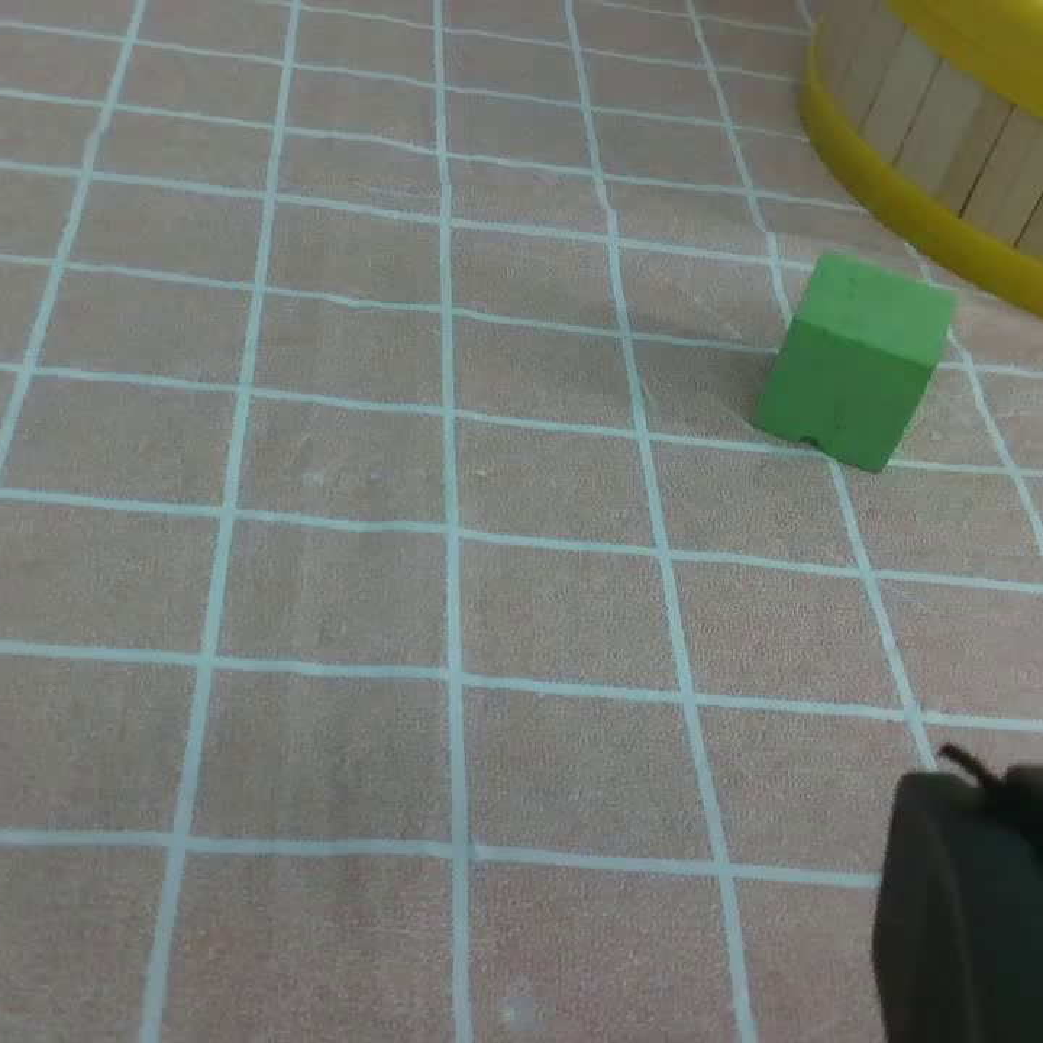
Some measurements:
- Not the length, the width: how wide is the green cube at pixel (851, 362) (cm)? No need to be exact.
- 3 cm
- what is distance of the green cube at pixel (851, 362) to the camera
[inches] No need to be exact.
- About 12 in from the camera.
